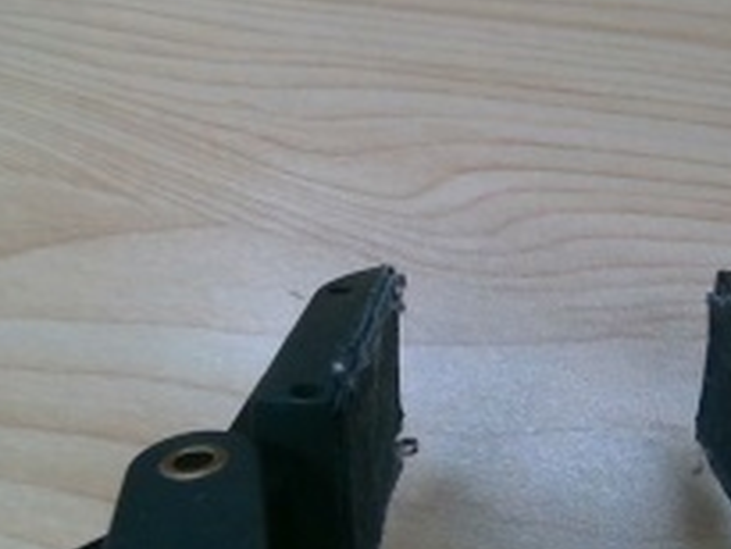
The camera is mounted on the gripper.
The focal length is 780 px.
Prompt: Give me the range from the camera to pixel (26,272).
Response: Looks like 6.2 inches.

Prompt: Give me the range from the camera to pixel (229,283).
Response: Looks like 5.7 inches.

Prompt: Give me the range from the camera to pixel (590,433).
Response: Looks like 4.5 inches.

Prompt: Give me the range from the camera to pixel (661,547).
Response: Looks like 4.1 inches.

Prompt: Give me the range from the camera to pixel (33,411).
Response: Looks like 5.4 inches.

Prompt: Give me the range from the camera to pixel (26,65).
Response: Looks like 7.7 inches.

